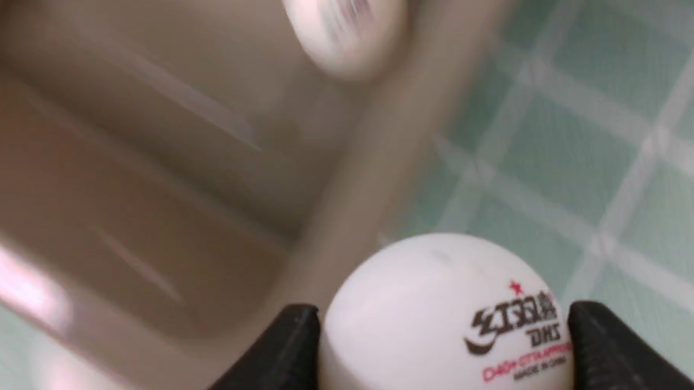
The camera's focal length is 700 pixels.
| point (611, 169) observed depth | 0.266 metres |
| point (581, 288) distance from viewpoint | 0.260 metres |
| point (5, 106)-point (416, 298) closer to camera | Point (416, 298) |
